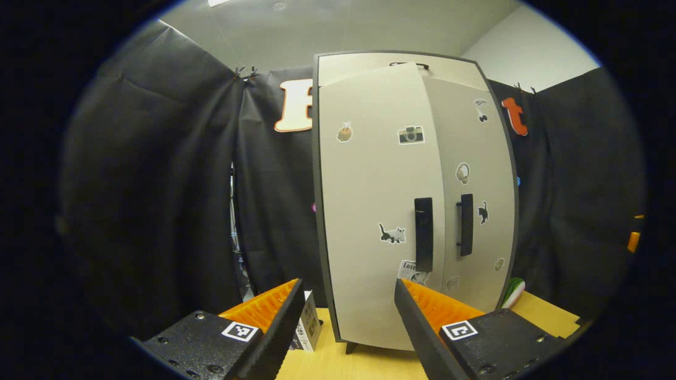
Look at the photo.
Say whether pixel (277,120) sits closer to the lens than pixel (467,83) does.
No.
Checking: how far is pixel (382,174) from pixel (467,83)?
45.0 centimetres.
Compute the depth of pixel (221,270) in camera coordinates.
64.9 centimetres.
